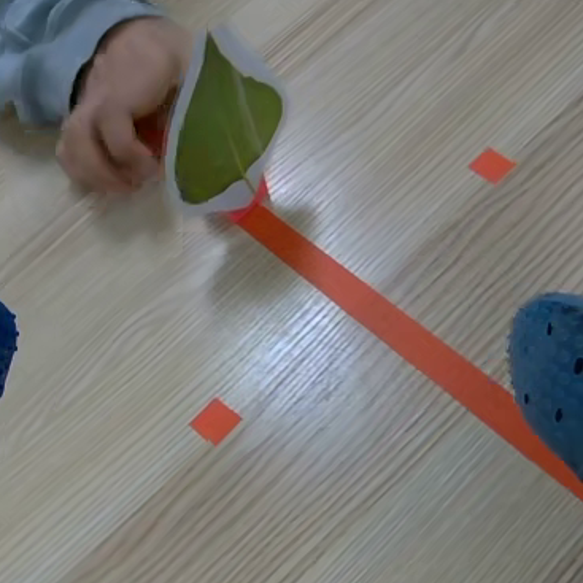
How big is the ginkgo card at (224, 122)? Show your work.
Real size ≈ 8.7 cm
Endpoints: (194, 214), (250, 48)
Size in the image = √((250 − 194)² + (214 − 48)²) = 175 px
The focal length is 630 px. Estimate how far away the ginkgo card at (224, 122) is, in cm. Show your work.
Distance = focal length × real size ÷ size in the image = 630 × 8.7 ÷ 175 = 31.3 cm
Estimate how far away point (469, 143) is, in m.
0.357
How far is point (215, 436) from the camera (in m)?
0.318
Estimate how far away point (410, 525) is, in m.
0.276
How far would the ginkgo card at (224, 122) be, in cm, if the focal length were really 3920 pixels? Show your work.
Distance = focal length × real size ÷ size in the image = 3920 × 8.7 ÷ 175 = 194.9 cm
